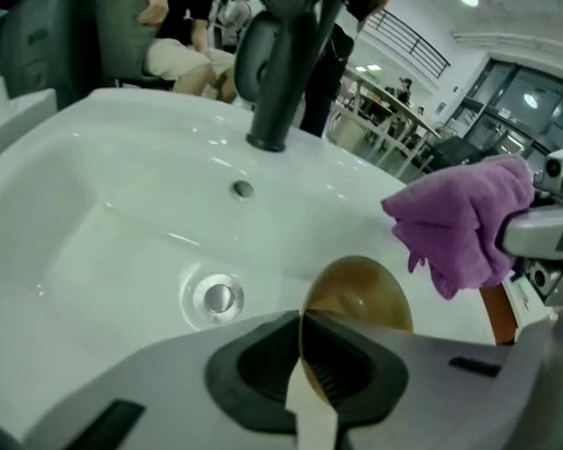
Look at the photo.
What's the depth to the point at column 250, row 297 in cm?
18.1
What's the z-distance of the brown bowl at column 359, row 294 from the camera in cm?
13.2
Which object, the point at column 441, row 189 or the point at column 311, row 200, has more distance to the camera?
point at column 311, row 200
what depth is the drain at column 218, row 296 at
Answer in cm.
17.4
